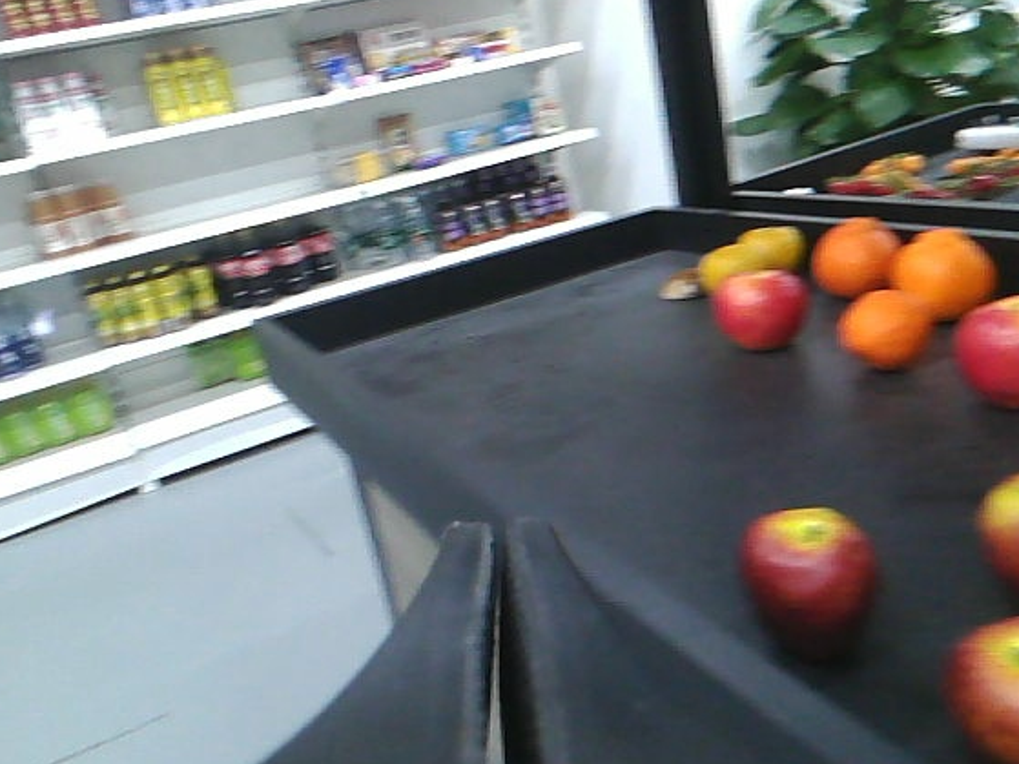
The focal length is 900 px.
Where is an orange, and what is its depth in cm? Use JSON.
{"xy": [886, 327], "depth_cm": 87.0}
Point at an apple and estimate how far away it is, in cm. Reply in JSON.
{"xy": [1016, 345], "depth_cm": 73.9}
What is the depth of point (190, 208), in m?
2.993
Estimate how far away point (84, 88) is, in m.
2.595
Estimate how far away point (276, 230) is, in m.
3.060
